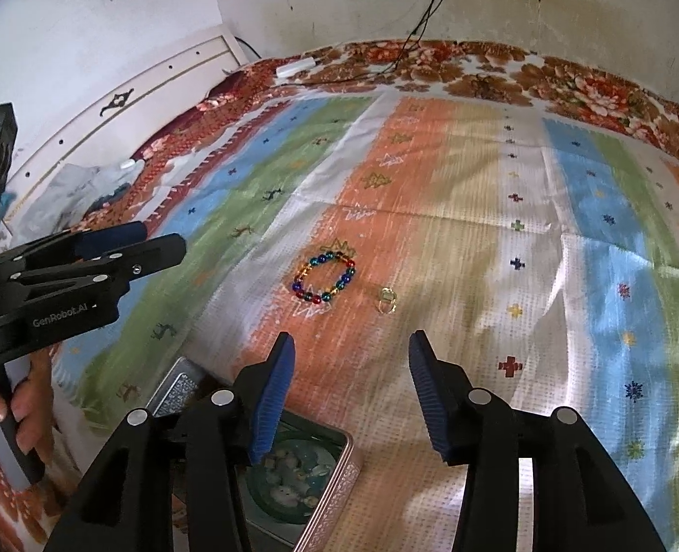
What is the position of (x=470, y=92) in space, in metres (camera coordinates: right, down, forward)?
(0.311, -0.443, 0.580)

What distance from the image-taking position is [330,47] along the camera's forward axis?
0.870 m

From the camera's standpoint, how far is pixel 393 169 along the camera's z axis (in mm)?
410

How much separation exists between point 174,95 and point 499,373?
1195 mm

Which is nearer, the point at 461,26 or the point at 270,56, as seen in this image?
the point at 461,26

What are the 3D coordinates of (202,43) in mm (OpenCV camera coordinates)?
(-571, -925, 848)

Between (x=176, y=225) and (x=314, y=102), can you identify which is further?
(x=314, y=102)

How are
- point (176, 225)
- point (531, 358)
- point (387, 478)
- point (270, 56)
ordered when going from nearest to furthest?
point (387, 478) < point (531, 358) < point (176, 225) < point (270, 56)

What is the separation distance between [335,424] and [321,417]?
0.50 inches

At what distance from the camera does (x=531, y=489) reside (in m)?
0.140

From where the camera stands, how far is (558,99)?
51.3cm

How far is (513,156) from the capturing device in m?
0.386

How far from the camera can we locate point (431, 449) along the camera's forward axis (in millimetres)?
181

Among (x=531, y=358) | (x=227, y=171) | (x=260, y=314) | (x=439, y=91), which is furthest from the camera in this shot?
(x=439, y=91)

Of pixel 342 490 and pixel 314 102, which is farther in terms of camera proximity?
pixel 314 102

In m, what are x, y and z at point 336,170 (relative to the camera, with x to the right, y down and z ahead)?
(-0.005, -0.158, 0.434)

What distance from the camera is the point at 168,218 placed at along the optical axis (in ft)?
1.475

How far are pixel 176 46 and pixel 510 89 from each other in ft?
3.782

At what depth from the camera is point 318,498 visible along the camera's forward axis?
0.166m

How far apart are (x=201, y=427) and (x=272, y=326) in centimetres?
21.7

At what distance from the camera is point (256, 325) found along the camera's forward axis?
0.282m

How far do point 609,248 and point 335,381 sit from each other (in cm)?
33.4

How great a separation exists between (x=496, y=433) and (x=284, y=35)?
1326 mm
